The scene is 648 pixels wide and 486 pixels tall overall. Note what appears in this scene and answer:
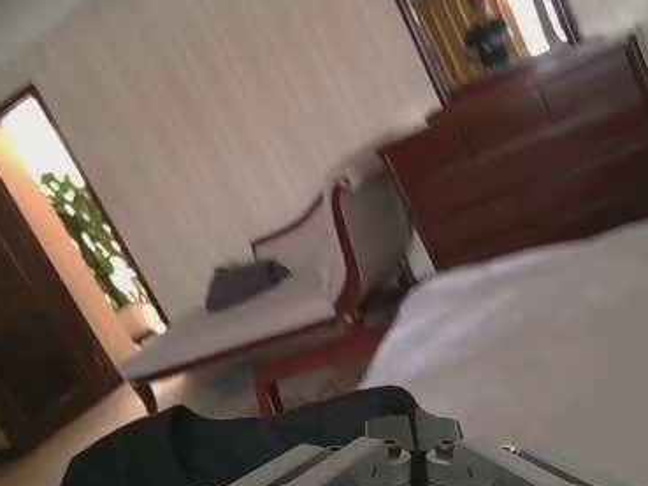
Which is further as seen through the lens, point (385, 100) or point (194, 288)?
point (194, 288)

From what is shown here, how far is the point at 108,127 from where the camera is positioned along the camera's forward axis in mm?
4295

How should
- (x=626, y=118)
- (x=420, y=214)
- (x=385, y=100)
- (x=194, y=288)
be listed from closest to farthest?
(x=626, y=118) → (x=420, y=214) → (x=385, y=100) → (x=194, y=288)

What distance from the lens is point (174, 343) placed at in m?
3.78

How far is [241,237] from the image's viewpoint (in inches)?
164.06

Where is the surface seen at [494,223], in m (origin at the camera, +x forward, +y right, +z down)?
(2.969, 0.745, -0.084)

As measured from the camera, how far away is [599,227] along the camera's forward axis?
276.8cm

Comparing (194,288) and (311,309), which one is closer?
(311,309)

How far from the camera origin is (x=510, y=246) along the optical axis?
116.55 inches

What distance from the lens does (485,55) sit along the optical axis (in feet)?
10.44

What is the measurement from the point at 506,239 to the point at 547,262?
1.63m

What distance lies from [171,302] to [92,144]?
110.6 cm

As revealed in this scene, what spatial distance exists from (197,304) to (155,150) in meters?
1.01

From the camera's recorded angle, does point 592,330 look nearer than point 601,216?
Yes

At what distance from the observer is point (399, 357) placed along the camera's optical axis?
1292mm

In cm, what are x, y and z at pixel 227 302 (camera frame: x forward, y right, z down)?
(386.6, -53.0, 33.4)

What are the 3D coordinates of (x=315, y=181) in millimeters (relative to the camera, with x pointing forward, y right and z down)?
(3814, -43, -335)

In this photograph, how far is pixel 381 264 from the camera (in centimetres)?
326.8

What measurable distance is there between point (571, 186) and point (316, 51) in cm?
150.1

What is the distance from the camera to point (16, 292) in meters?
4.82

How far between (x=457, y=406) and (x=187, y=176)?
3407 mm

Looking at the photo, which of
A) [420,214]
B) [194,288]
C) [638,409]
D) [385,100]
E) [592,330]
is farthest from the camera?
[194,288]

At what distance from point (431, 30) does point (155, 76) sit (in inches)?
64.98
